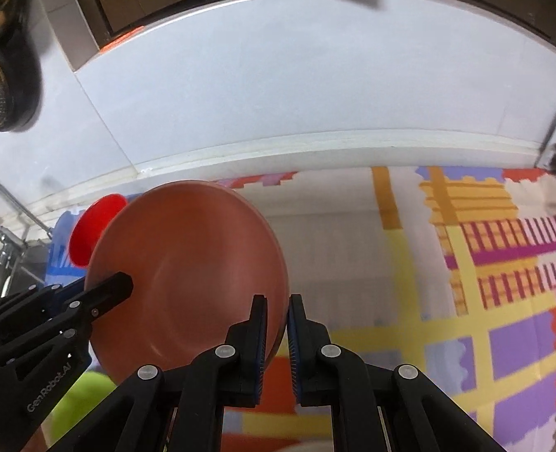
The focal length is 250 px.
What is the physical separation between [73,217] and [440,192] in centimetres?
61.9

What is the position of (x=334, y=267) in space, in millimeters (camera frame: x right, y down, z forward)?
(59, 43, 261)

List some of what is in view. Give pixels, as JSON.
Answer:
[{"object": "colourful patterned mat", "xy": [499, 280]}, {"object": "sink faucet", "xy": [10, 198]}]

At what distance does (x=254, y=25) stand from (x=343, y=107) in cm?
13.9

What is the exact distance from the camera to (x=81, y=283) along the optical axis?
126mm

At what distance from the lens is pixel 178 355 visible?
0.138m

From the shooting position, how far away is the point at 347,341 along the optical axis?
0.216 meters

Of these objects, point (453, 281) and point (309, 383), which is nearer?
point (309, 383)

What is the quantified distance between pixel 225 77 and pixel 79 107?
0.211 meters

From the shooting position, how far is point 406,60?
208mm

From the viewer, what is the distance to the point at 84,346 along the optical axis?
81 millimetres

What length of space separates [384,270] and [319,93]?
207 millimetres

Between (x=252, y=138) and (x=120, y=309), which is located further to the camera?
(x=252, y=138)

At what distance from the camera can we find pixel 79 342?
3.11 inches

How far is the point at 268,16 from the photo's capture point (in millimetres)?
182

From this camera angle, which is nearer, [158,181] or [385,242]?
[385,242]

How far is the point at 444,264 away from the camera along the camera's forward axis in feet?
0.779

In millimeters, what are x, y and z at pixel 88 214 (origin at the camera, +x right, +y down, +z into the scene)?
(-280, -20, 300)
